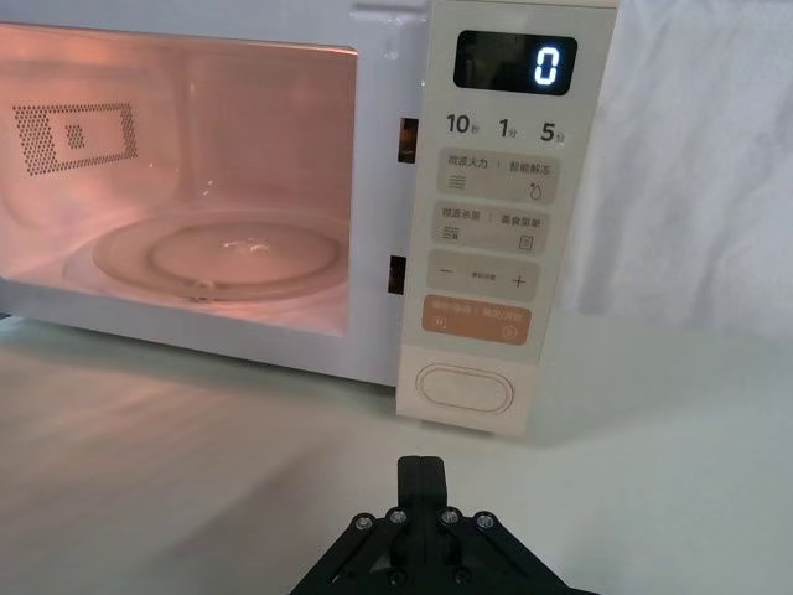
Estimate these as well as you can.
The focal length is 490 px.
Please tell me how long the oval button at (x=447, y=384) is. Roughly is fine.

6 centimetres

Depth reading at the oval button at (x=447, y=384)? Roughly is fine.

29 centimetres

